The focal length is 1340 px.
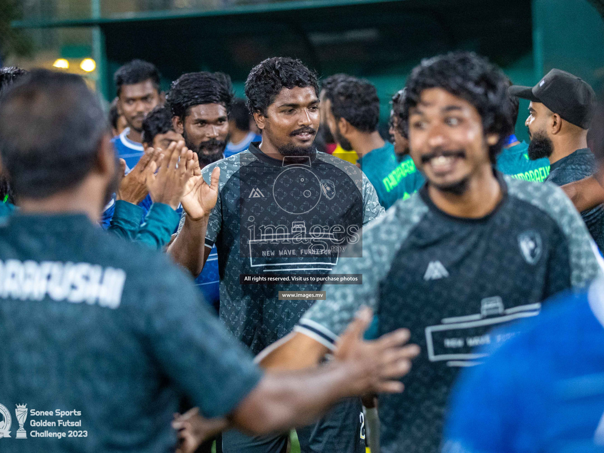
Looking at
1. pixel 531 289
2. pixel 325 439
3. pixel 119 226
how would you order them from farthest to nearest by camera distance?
pixel 325 439 > pixel 119 226 > pixel 531 289

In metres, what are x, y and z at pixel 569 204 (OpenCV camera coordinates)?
(0.84, -0.07, 4.19)

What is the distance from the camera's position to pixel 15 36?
30213 millimetres

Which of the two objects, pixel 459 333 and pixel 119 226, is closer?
pixel 459 333

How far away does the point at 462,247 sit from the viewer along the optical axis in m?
4.10

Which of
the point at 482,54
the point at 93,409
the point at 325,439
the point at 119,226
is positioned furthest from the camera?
the point at 482,54

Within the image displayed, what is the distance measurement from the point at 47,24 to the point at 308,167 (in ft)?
38.9

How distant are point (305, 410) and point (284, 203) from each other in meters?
3.77

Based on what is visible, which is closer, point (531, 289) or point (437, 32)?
point (531, 289)

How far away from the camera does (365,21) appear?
65.4 ft

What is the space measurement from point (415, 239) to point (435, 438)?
61cm

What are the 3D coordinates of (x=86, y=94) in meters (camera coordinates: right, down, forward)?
(-0.51, -0.31, 3.20)

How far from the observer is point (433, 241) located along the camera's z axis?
4.14 meters

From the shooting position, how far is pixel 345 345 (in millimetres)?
3391

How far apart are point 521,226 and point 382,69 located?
17.4 metres

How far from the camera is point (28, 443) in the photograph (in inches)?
122

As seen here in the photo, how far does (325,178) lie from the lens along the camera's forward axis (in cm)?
692

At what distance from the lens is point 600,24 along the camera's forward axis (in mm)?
16331

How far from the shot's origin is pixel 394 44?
20.9 m

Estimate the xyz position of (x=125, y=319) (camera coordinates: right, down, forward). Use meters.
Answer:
(-0.38, 0.20, 2.92)

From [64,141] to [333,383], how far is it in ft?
2.82

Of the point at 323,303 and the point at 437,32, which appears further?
the point at 437,32

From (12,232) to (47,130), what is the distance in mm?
251
